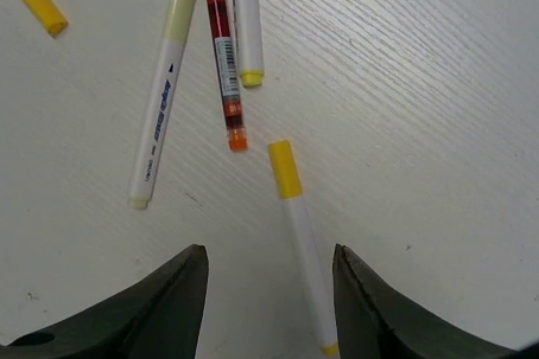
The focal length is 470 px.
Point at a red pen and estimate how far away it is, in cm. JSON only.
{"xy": [229, 85], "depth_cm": 24.3}
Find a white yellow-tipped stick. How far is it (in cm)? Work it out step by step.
Pixel: (281, 156)
Edges: (278, 143), (332, 355)
Span in the image = √((332 − 278)² + (355 − 143)²) = 219 px
Physical span ≈ 12.4 cm
Depth = focal length × physical span ÷ span in the image = 470 × 12.4 ÷ 219 = 26.6 cm
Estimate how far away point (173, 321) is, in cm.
10.9
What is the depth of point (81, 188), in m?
0.267
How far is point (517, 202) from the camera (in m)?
0.245
